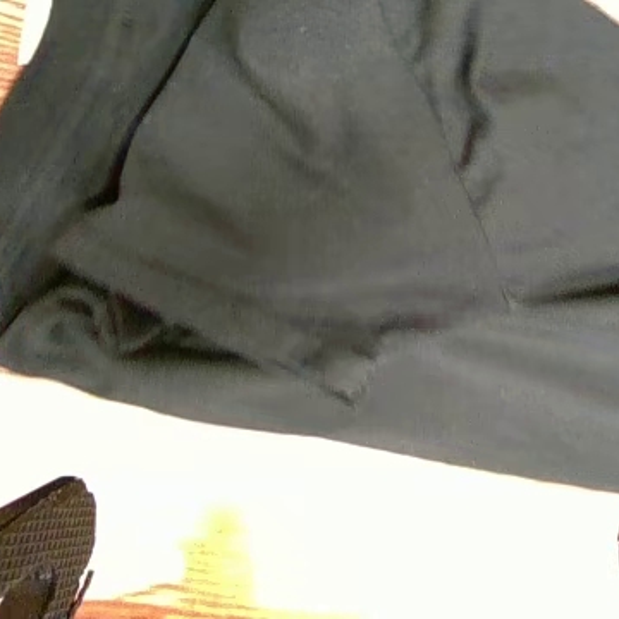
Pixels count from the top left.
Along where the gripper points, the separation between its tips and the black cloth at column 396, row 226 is 7.0 in.
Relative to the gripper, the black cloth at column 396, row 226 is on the right.
